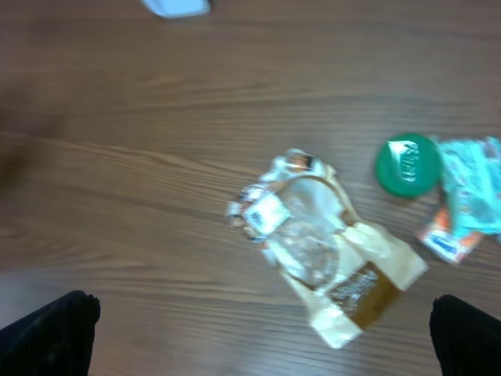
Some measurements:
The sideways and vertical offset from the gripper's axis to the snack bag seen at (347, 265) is 88 mm to the right and 180 mm down.
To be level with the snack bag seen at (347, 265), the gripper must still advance 254 mm.
